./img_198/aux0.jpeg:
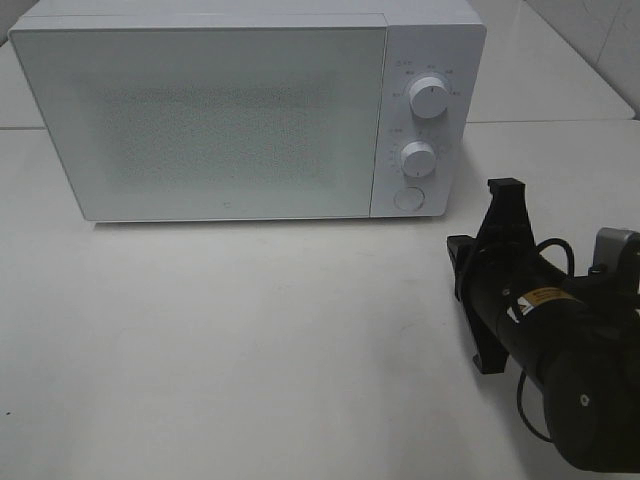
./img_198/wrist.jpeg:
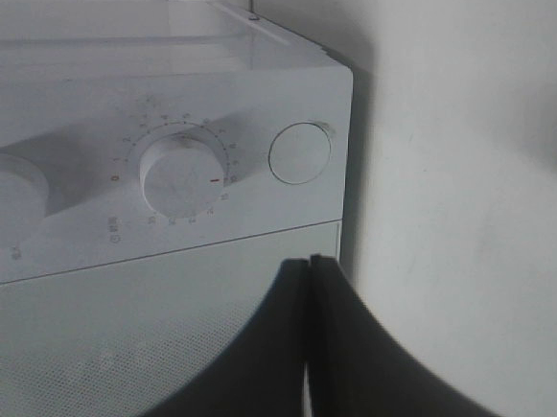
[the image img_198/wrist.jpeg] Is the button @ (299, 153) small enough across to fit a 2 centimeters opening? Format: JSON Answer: {"result": false}
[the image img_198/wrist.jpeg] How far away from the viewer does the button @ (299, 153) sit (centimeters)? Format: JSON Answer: {"result_cm": 25.4}
